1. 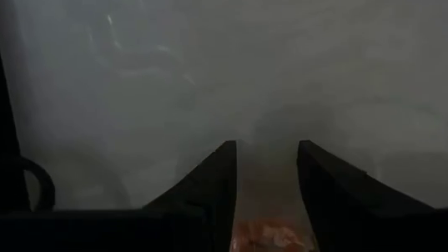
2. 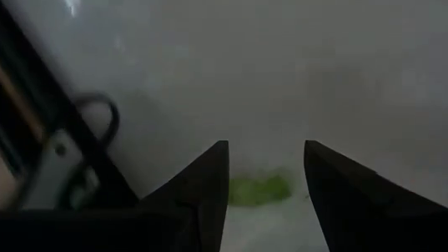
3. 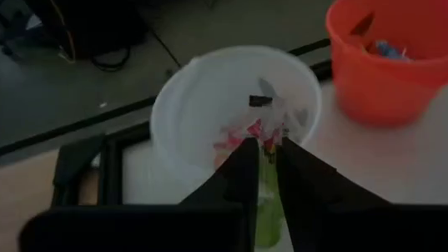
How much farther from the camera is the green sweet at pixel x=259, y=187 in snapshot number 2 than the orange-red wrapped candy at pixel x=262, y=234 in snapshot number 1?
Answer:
7.0 cm
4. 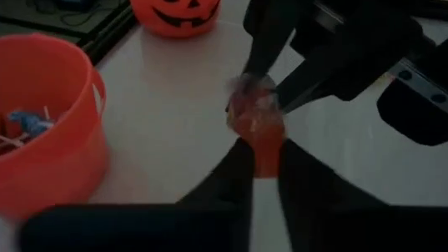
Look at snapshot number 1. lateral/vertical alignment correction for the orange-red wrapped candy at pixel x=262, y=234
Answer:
Left: 0.3 cm; down: 3.0 cm
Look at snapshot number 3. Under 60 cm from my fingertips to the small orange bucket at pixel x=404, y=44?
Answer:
Yep
